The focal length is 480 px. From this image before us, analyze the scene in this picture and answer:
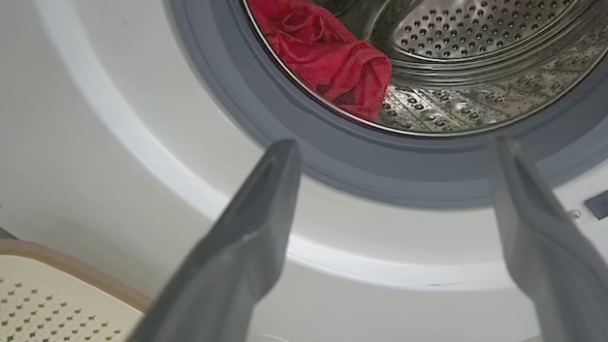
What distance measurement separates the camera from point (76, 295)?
45.3cm

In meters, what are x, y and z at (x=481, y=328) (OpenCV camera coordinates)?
(0.166, 0.150, 0.440)

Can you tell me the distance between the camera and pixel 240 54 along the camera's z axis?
1.208 feet

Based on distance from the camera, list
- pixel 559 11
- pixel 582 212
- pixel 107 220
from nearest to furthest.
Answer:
pixel 582 212 → pixel 107 220 → pixel 559 11

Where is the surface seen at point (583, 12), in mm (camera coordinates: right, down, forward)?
(401, -230, 613)

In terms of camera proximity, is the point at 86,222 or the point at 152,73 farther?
the point at 86,222

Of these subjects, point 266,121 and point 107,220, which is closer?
point 266,121

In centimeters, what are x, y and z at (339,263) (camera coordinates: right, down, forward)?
(3.3, 8.3, 44.1)

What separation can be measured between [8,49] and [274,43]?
20.0 centimetres

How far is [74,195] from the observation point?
0.460 meters

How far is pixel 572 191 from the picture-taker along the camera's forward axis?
0.339m

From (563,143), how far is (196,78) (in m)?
0.274

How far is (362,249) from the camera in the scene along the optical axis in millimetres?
438

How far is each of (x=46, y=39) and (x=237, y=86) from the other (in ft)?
0.425

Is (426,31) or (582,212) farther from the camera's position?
(426,31)

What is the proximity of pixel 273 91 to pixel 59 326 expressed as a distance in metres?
0.293

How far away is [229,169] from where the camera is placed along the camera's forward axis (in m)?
0.418

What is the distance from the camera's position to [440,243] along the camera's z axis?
410 mm

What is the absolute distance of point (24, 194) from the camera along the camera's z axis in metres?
0.480

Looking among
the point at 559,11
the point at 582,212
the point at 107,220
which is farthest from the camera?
the point at 559,11

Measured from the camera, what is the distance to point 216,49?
0.347m

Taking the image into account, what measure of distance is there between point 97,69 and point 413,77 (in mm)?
477

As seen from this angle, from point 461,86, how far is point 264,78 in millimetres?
405
